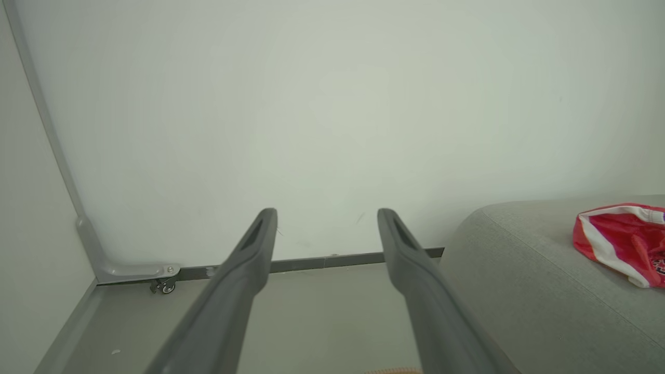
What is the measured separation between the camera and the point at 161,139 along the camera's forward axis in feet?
2.046

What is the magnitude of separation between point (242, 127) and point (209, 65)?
157mm

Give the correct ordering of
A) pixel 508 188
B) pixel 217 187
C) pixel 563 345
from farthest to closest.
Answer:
pixel 508 188 → pixel 217 187 → pixel 563 345

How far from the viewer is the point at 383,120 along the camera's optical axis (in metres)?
0.711

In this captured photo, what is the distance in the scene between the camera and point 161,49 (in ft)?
1.785

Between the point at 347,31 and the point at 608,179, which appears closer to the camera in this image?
the point at 347,31

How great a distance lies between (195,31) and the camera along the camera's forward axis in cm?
54.2

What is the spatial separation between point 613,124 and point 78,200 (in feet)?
5.747

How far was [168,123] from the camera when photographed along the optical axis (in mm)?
611

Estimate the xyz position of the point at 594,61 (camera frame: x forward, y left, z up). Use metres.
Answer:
(0.740, -0.825, 0.441)

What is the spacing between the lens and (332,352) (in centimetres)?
64.6

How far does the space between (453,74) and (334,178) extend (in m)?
0.443

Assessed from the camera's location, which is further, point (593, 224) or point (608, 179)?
point (608, 179)

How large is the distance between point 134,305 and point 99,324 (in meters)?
0.089

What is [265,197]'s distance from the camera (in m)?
0.750

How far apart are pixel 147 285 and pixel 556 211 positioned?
3.863ft

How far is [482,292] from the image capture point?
607 mm

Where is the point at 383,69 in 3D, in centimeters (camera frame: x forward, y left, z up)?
(64.8, -13.0, 34.0)

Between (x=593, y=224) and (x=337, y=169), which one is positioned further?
(x=337, y=169)

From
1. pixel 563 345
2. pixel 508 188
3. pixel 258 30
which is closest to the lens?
pixel 563 345

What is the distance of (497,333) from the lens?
0.563 meters

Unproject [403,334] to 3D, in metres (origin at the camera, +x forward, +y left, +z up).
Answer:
(0.708, -0.199, -0.381)

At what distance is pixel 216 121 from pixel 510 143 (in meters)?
0.909
